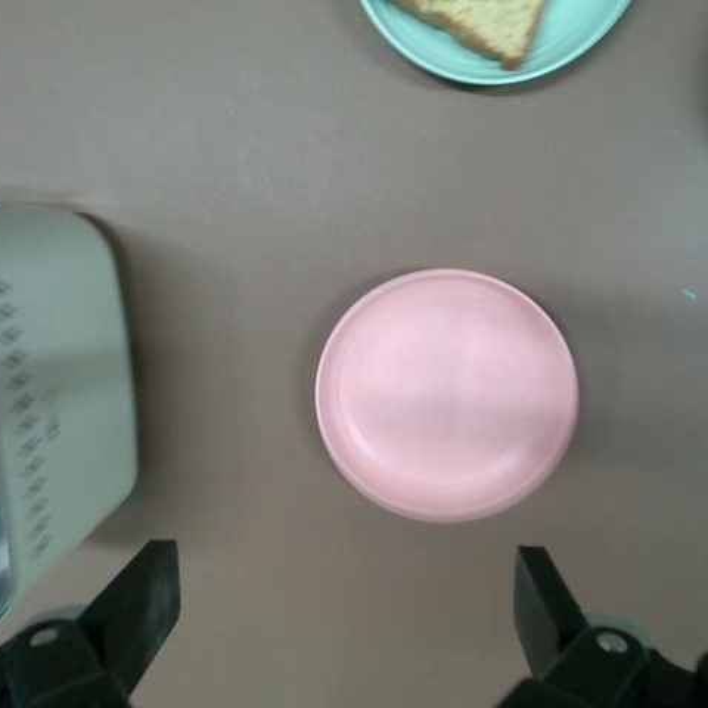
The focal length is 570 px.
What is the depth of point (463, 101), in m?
0.407
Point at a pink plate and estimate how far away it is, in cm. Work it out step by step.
Location: (447, 394)
Opposite edges: (314, 395), (578, 395)
Apparent size = 578 - 314 = 264 px
Real size ≈ 20.3 cm
Distance = focal length * real size / apparent size = 570 * 20.3 / 264 = 43.8 cm
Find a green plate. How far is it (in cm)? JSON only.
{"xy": [570, 34], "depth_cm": 38.8}
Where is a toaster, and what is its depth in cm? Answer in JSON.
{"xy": [18, 398], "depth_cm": 32.6}
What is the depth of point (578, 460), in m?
0.467
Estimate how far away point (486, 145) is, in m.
0.413
